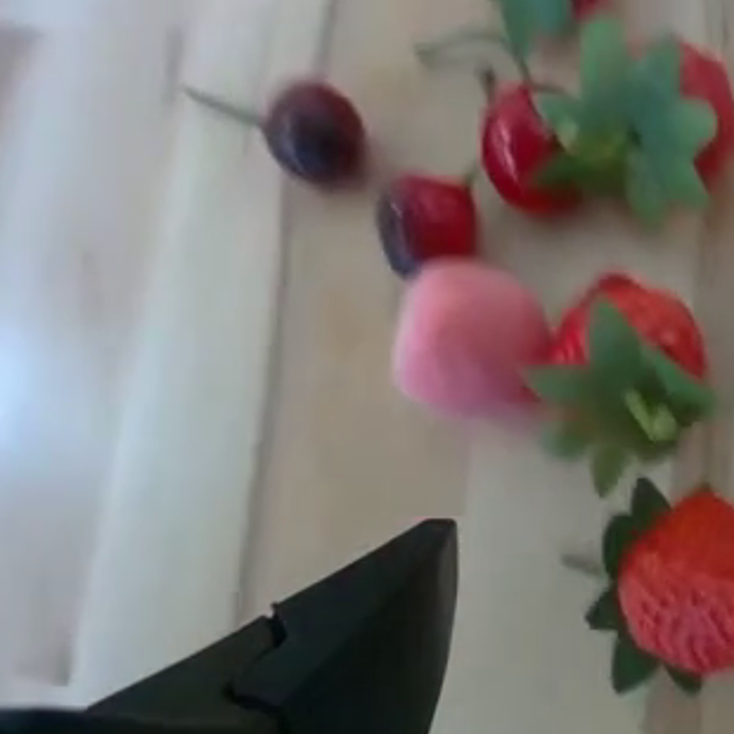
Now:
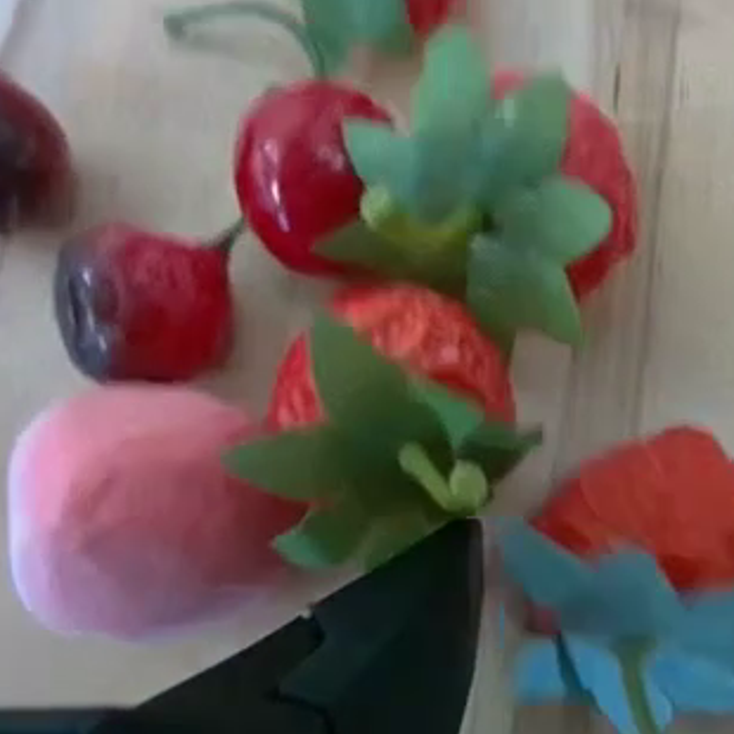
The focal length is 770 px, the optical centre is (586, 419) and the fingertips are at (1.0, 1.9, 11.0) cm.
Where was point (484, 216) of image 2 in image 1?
[633, 134]
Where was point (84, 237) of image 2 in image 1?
[391, 184]
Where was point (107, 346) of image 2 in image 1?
[410, 251]
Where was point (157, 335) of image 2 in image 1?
[437, 241]
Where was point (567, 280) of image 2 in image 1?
[694, 169]
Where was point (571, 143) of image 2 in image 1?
[686, 77]
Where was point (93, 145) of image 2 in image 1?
[379, 124]
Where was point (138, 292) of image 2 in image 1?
[426, 217]
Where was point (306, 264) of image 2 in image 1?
[529, 200]
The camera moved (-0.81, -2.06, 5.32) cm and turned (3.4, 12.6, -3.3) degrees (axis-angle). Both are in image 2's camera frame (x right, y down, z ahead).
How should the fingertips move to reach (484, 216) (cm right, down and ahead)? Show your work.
Match in image 1: (633, 134)
Lens distortion: small
Without the rotation = (633, 134) rotated by (-3.4, -12.6, 3.3) degrees = (478, 181)
Disparity in y = 181 - 216 = -35 px
Pixels from centre = 181 - 419 = -238 px
Depth = (focal length * move down - pixels from centre * move ahead) / disparity = (770 * (-2.06) - (-238) * 5.32) / (-35) = (-1586.2 - (-1266.16)) / (-35) = -320.04 / (-35) = 9.1 cm
Right of the camera = (x - centre x) * depth / focal length = (484 - 586) * 9.1 / 770 = -1.2 cm
Down from the camera = (y - centre y) * depth / focal length = (216 - 419) * 9.1 / 770 = -2.4 cm
From the fingertips = (right, down, depth) - fingertips = (-1.2, -2.4, 9.1) - (1.0, 1.9, 11.0) = (-2.2, -4.3, -1.9) cm
If I closed now, would that point be between the fingertips? no
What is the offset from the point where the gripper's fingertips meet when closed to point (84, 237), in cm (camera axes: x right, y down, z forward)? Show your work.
Match in image 1: (391, 184)
Lens distortion: small
Without the rotation = (391, 184) rotated by (-3.4, -12.6, 3.3) degrees = (216, 200)
Disparity in x = 216 - 84 = 132 px
Pixels from centre = 216 - 586 = -370 px
Depth = (focal length * move right - pixels from centre * move ahead) / disparity = (770 * (-0.81) - (-370) * 5.32) / 132 = (-623.7 - (-1968.4)) / 132 = 1344.7 / 132 = 10.2 cm
Right of the camera = (x - centre x) * depth / focal length = (84 - 586) * 10.2 / 770 = -6.6 cm
Down from the camera = (y - centre y) * depth / focal length = (237 - 419) * 10.2 / 770 = -2.4 cm
From the fingertips = (right, down, depth) - fingertips = (-6.6, -2.4, 10.2) - (1.0, 1.9, 11.0) = (-7.6, -4.3, -0.8) cm
If I closed now, would that point be between the fingertips? no
